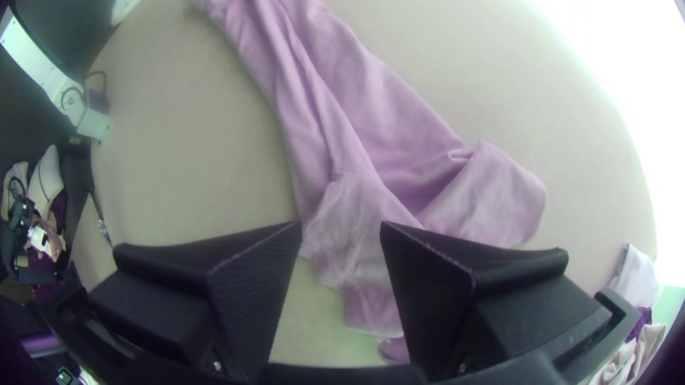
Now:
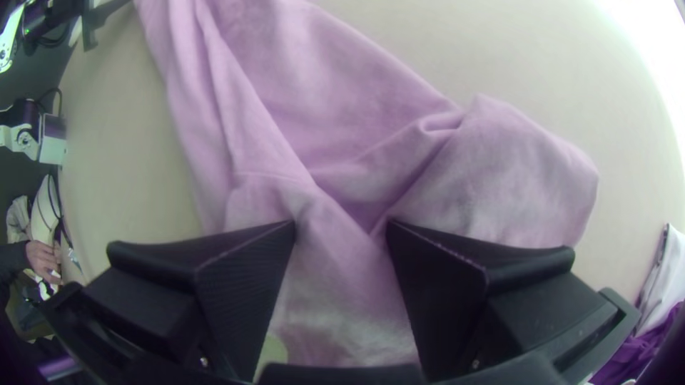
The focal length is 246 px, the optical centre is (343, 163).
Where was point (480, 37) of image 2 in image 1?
[486, 101]
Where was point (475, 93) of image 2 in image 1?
[478, 137]
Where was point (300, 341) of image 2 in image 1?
[358, 288]
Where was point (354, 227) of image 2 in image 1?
[407, 207]
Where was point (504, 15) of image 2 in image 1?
[505, 85]
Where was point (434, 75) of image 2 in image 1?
[455, 124]
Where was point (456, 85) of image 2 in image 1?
[467, 132]
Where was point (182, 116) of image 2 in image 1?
[295, 126]
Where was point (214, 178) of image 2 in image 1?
[320, 171]
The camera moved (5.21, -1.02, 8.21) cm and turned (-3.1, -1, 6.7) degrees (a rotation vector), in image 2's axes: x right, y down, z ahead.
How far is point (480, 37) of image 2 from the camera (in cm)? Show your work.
Match in image 1: (486, 101)
Lens distortion: too large to triangulate
Depth ~ 12.3 cm
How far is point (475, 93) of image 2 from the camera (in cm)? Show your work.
Match in image 1: (478, 137)
Lens distortion: too large to triangulate
Depth ~ 12.2 cm
